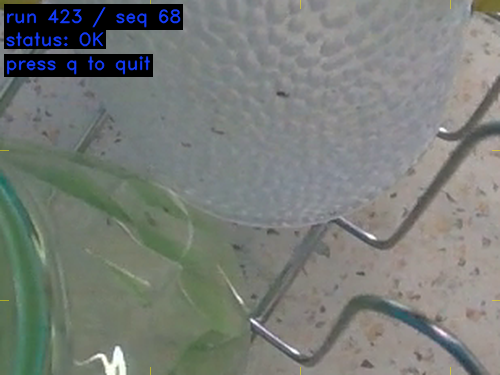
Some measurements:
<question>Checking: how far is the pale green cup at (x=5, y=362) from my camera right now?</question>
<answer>72 millimeters.</answer>
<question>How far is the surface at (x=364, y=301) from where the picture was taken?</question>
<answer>167 millimeters.</answer>
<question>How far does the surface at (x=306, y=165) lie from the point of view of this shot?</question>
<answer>97 millimeters.</answer>
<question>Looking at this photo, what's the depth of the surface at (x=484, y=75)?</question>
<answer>172 millimeters.</answer>
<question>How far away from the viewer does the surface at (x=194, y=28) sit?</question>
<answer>76 millimeters.</answer>
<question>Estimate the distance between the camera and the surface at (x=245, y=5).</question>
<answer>72 millimeters.</answer>
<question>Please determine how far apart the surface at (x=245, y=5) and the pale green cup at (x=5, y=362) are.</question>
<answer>49 millimeters.</answer>
